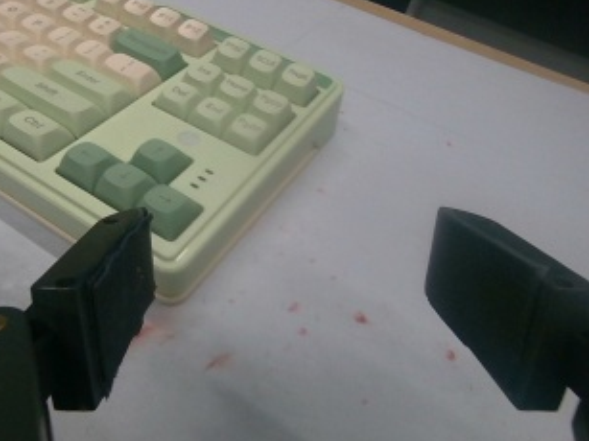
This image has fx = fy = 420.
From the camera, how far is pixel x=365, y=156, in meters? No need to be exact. Approximately 0.24m.
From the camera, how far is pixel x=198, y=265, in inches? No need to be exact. Roughly 6in.
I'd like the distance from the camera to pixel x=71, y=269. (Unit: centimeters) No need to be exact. That's 7cm.
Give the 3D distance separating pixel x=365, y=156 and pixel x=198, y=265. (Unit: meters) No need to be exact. They're about 0.13m apart.
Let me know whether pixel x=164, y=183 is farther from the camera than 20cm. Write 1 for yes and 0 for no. 0
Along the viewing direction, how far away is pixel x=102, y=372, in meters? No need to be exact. 0.07m or so.
